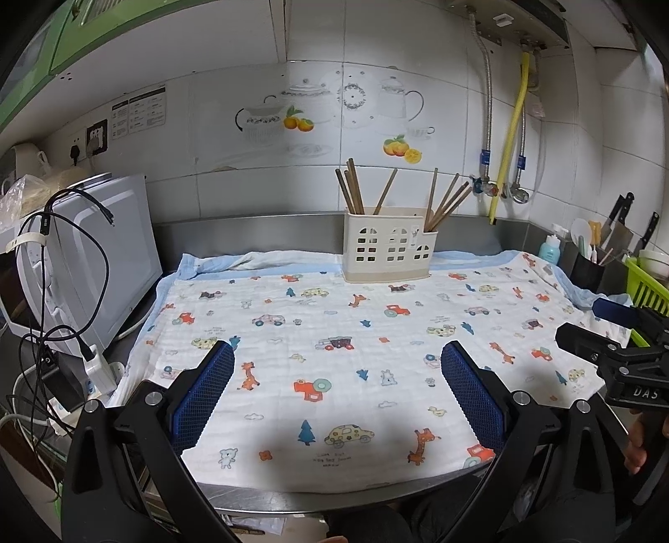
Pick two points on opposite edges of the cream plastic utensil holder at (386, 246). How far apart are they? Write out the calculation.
Physical size ≈ 15.5 cm
Edge pixels: (390, 207), (390, 281)
Apparent size = 281 - 207 = 74 px
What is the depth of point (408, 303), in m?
0.46
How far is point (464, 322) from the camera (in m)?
0.40
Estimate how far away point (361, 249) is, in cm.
49.1
